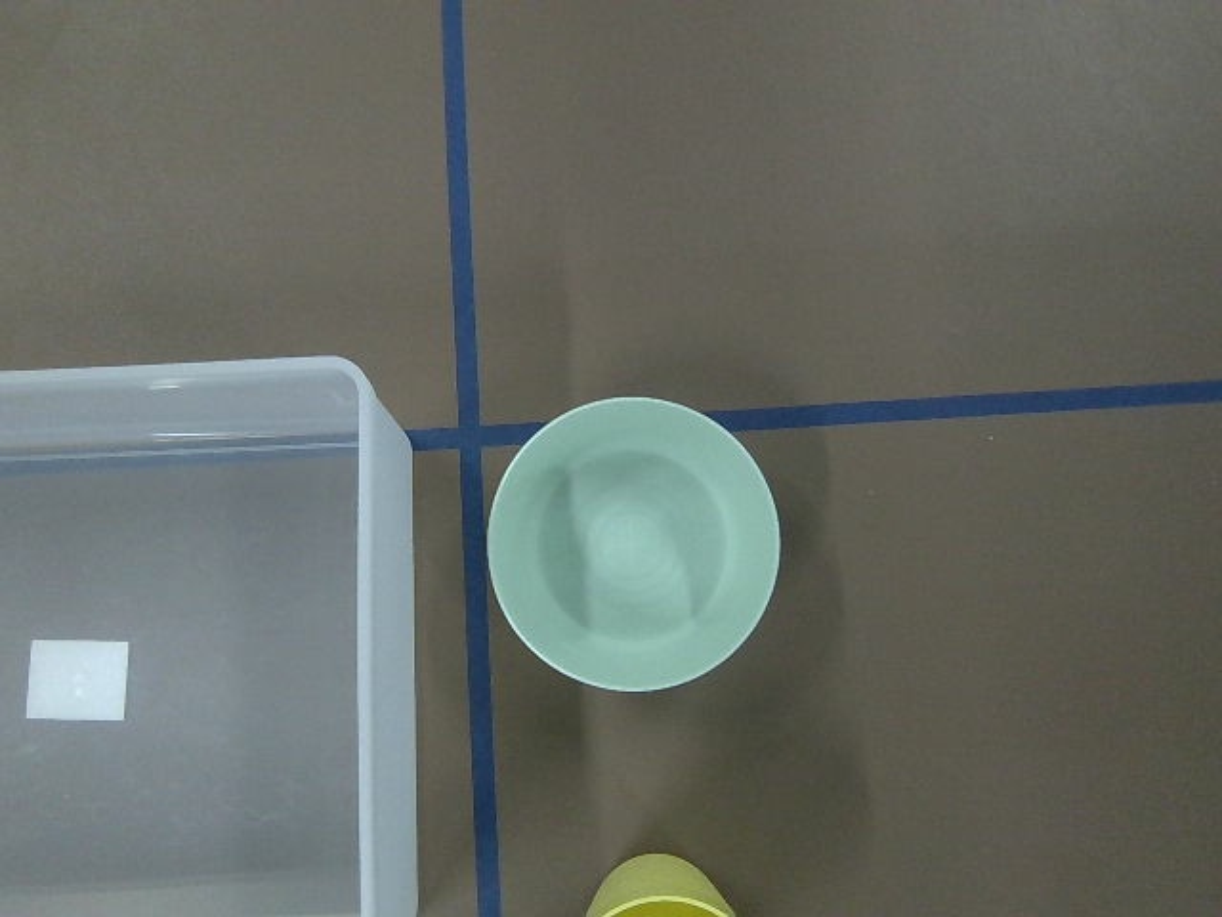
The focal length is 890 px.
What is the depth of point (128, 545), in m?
0.405
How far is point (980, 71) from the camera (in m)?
0.432
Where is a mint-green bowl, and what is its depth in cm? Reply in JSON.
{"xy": [634, 533], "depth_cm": 40.5}
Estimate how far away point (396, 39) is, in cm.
43.4
